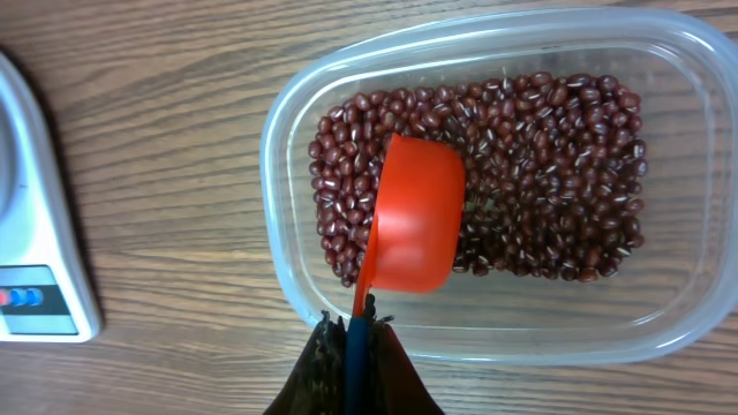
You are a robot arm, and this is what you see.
Q: Would the part of the bowl at (x=501, y=317) survive a crop that discards the left half of the image?
(A) yes
(B) no
A: A
Q: If this image were split down the middle into two tiles, which tile would hold the part of the white scale at (x=50, y=312), right or left?
(A) left
(B) right
A: A
Q: If you ran np.flipud on the photo, which side would the white scale at (x=50, y=312) appear on, right or left?
(A) left
(B) right
A: A
